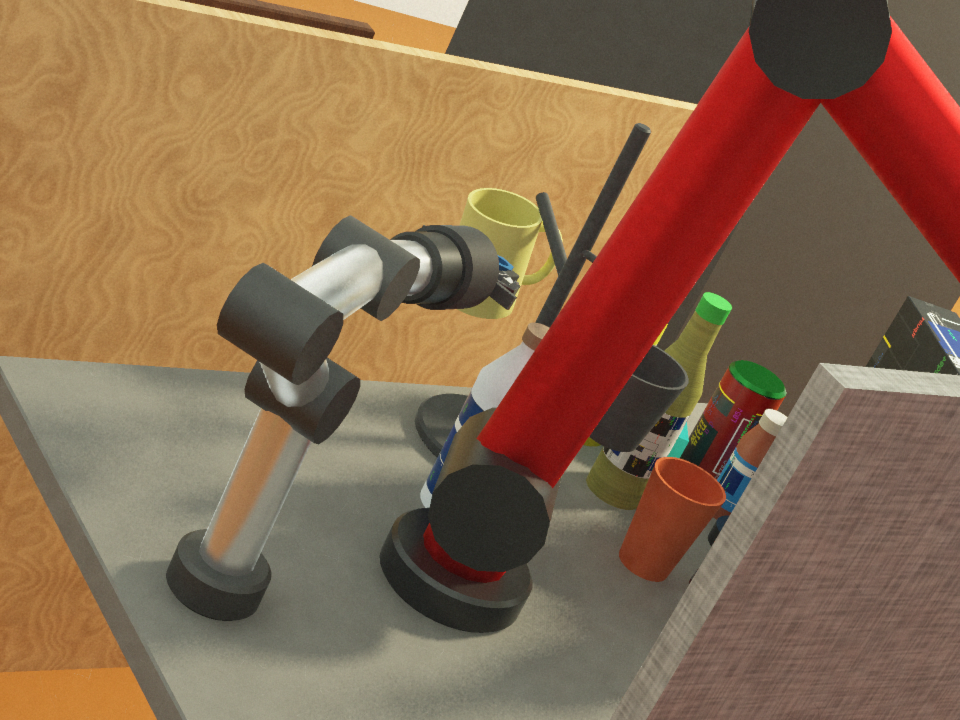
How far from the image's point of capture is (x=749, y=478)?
1949 millimetres

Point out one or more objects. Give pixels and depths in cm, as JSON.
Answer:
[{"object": "bottle", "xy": [635, 467], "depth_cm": 188.6}]

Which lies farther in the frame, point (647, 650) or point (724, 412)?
point (724, 412)

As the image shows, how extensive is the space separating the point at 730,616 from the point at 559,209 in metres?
1.318

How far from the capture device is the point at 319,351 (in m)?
1.309

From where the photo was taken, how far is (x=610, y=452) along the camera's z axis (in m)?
1.896

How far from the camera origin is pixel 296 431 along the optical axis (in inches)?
55.96

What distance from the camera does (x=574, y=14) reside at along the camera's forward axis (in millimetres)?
2965

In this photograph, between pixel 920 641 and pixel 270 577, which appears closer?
pixel 920 641

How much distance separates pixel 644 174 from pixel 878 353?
45.8 centimetres

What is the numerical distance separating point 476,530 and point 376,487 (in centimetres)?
19.7

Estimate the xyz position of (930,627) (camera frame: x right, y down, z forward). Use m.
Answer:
(0.252, 0.149, 1.079)

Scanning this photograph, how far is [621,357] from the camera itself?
151.8cm

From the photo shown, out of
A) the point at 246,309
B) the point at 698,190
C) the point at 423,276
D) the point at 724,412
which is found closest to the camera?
the point at 246,309

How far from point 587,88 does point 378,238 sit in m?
0.723

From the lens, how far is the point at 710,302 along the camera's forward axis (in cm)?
182.5

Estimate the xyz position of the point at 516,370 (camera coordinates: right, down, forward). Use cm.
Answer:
(3.2, 0.9, 169.1)

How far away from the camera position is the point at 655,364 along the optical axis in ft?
5.864
